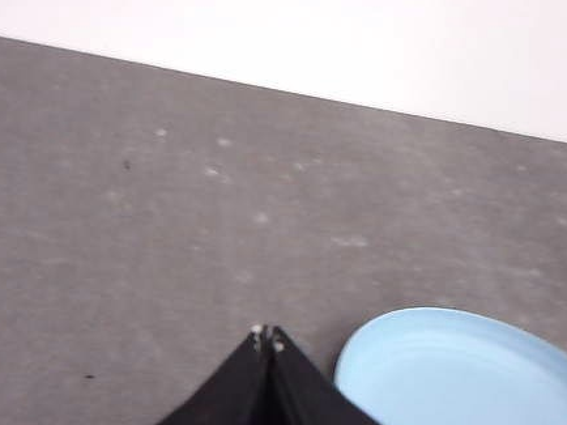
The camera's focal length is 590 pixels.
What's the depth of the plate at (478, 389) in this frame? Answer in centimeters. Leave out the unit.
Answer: 38.3
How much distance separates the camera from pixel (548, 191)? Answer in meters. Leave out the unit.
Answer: 0.729
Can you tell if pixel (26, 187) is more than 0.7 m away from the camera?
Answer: No.
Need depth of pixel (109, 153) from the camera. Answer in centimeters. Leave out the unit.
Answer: 53.2
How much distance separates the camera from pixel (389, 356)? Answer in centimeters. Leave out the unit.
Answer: 37.7
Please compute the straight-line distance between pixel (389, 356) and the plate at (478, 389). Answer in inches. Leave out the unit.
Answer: 2.4
